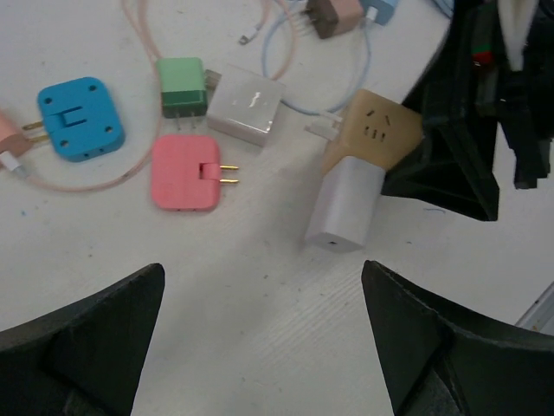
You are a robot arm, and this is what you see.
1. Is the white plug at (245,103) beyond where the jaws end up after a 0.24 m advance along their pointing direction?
Nope.
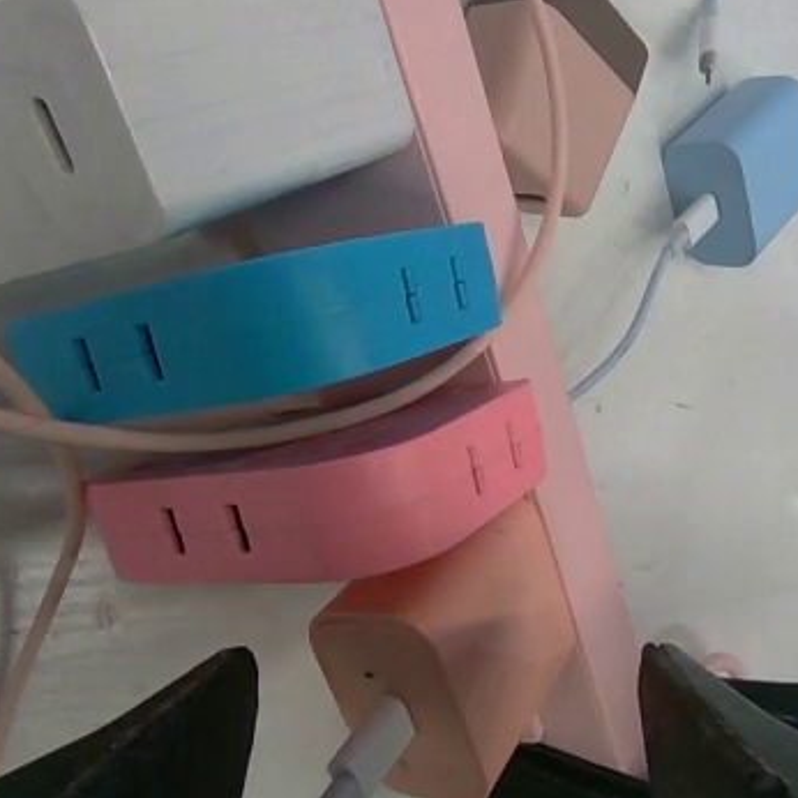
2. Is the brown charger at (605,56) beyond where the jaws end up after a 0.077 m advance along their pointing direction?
Yep.
